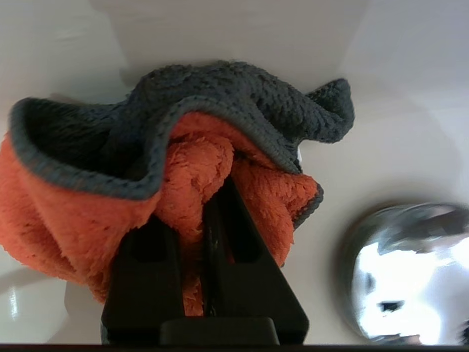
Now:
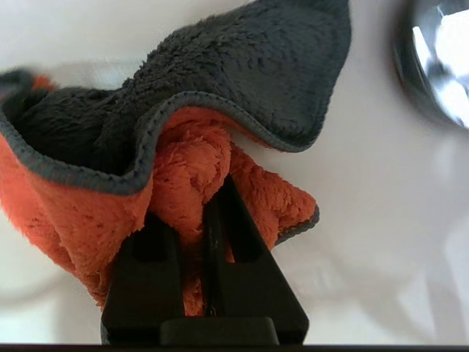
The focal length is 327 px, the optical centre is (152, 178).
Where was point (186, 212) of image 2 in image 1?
moved
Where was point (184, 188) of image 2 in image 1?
moved
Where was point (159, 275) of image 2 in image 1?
on the gripper
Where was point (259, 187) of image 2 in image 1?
on the gripper
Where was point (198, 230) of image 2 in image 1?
on the gripper
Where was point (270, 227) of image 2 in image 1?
on the gripper
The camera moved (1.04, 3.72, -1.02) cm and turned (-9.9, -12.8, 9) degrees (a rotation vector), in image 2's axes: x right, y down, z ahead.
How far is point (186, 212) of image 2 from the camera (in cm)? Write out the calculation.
In image 1: it moved, so can't triangulate
Estimated depth ≈ 9.3 cm
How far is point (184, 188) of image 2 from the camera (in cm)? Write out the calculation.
In image 1: it moved, so can't triangulate
Estimated depth ≈ 9.4 cm
